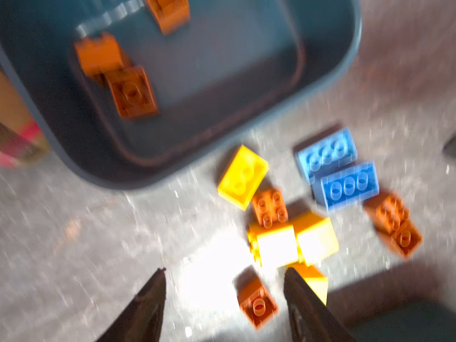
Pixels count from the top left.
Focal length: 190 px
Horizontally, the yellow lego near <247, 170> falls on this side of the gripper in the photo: right
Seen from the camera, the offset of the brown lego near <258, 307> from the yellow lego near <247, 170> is 0.014m right, 0.137m down and 0.014m forward.
